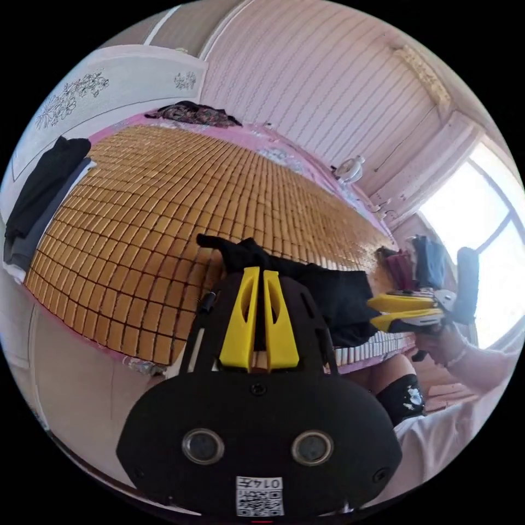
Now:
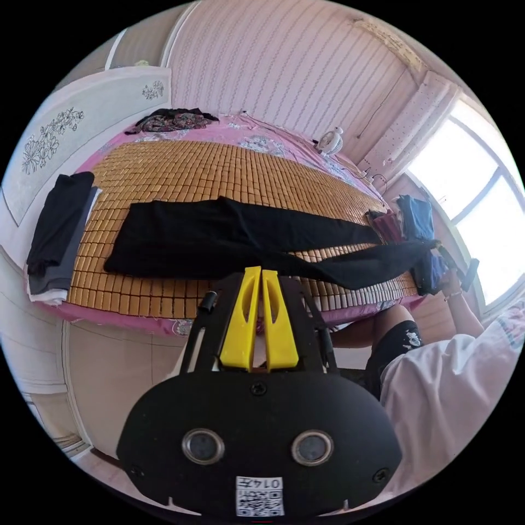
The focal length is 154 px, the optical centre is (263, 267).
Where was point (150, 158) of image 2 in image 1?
[158, 142]
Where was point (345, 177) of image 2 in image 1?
[360, 208]
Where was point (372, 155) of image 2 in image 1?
[385, 190]
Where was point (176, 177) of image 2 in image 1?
[178, 167]
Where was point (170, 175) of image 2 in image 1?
[173, 163]
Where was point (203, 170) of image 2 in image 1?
[211, 166]
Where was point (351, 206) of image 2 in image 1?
[364, 239]
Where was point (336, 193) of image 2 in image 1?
[351, 223]
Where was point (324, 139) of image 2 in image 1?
[343, 166]
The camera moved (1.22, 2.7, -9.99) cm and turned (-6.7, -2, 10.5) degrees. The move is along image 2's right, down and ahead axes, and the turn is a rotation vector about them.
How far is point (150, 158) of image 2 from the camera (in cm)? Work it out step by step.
In image 1: (158, 142)
Lens distortion: too large to triangulate
Depth by eye ≈ 44.1 cm
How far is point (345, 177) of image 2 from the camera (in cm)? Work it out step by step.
In image 1: (360, 208)
Lens distortion: too large to triangulate
Depth by eye ≈ 99.7 cm
